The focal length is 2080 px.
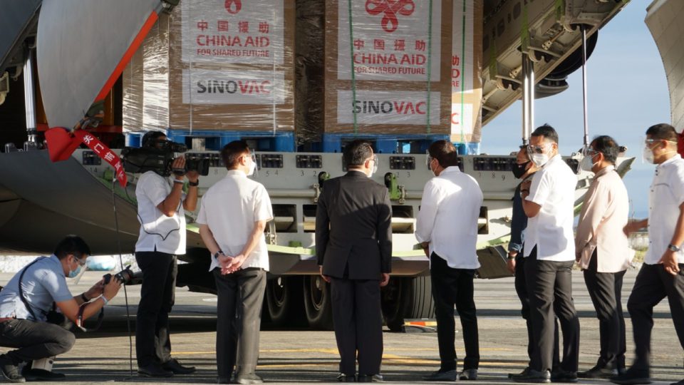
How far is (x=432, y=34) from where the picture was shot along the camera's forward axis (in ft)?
65.2

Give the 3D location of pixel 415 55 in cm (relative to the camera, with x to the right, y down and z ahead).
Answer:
(70, -130, 1975)

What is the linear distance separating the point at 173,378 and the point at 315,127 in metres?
5.95

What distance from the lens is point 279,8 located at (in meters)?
19.3

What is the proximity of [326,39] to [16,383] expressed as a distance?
6383mm

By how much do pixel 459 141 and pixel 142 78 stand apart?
3507 mm

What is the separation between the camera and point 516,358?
693 inches

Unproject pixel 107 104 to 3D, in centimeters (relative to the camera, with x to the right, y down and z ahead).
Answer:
(-238, -90, 2123)

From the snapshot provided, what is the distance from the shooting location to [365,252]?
1431 cm

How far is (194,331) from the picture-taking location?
79.6 ft

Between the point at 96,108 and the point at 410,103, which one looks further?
the point at 410,103

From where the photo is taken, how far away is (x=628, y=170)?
807 inches

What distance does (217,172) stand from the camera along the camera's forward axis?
18792 millimetres

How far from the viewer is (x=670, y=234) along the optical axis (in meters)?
13.9

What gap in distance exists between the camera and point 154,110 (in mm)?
18820

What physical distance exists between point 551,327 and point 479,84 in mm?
6968

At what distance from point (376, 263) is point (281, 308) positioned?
10.5 m

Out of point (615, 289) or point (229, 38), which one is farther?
point (229, 38)

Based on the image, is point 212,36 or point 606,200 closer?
point 606,200

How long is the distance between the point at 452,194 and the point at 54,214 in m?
9.15

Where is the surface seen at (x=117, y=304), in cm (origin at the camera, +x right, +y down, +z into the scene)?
(-378, 189, 3516)
